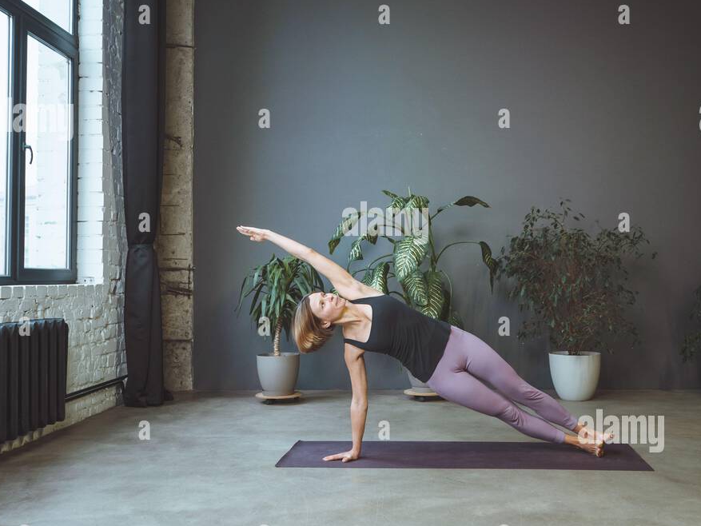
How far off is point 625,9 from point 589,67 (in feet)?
1.96

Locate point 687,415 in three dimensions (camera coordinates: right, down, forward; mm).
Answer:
(2302, 1042, 4474)

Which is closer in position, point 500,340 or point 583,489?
point 583,489

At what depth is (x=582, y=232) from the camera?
17.3 feet

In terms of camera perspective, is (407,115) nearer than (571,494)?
No

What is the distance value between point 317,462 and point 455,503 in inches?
35.3

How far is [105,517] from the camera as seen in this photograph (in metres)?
2.64

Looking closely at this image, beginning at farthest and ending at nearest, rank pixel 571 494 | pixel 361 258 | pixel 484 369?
pixel 361 258 > pixel 484 369 > pixel 571 494

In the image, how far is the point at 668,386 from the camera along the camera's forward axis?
551cm

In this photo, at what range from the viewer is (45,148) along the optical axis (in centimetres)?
493

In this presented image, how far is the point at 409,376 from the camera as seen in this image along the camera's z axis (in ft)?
18.4

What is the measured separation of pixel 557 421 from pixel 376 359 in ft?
8.17

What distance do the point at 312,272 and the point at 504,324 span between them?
172 cm

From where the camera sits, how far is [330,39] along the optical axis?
5.93 m

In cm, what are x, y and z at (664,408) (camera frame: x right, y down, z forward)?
(228, 105, 475)

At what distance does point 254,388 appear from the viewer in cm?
577

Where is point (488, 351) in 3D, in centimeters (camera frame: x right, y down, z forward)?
(70, 45, 338)

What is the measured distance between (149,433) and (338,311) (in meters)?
1.69

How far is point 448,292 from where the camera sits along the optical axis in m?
5.36

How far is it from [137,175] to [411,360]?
2.99m

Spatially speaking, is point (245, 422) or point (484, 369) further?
point (245, 422)

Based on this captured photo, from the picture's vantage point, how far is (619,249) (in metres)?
5.60

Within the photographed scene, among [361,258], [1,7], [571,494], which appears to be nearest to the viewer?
[571,494]
